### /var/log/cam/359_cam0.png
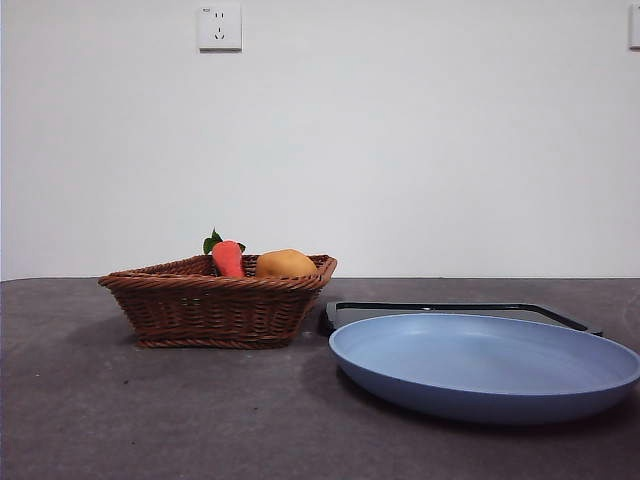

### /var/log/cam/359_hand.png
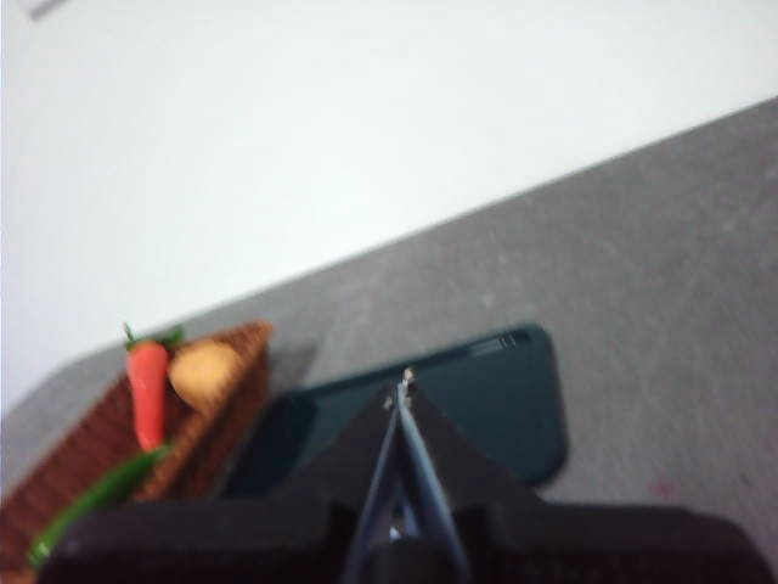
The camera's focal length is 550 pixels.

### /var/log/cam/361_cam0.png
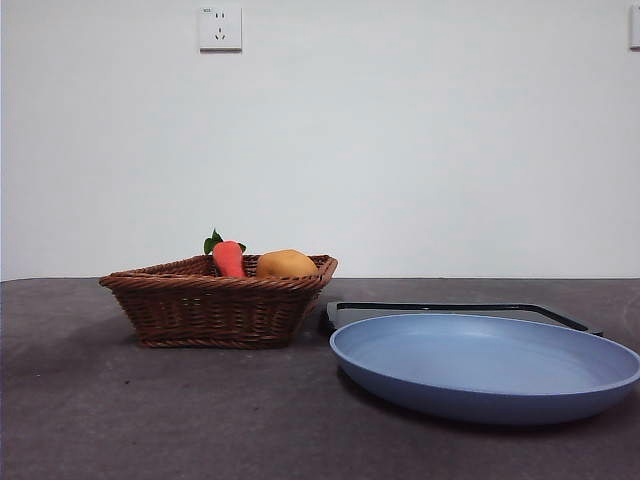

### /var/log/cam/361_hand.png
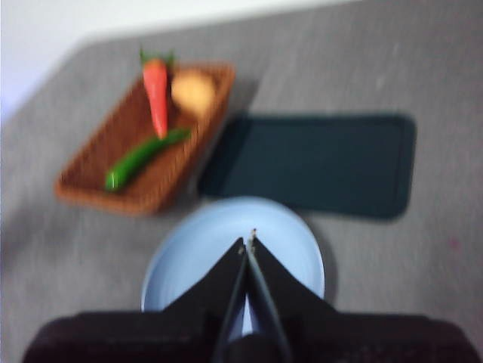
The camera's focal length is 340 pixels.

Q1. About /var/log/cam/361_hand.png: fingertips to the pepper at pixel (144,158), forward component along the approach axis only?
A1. about 15.3 in

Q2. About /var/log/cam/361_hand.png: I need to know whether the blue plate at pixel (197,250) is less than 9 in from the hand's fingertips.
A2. no

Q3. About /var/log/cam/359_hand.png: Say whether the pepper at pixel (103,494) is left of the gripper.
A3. yes

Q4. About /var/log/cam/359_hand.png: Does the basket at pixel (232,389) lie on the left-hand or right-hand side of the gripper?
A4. left

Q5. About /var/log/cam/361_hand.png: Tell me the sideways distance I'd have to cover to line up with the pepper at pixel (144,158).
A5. 6.1 in left

